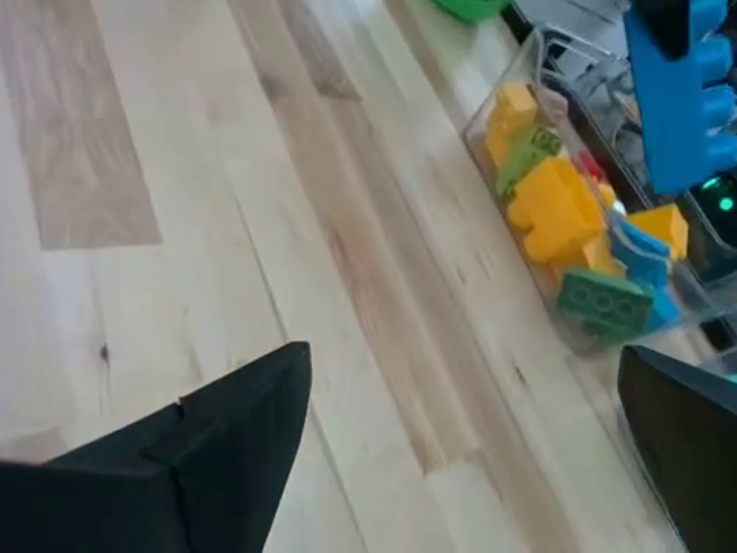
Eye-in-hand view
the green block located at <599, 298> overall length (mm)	63
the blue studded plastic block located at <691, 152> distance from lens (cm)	34.3
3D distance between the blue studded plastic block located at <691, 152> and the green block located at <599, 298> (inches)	4.7
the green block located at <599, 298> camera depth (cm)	35.8
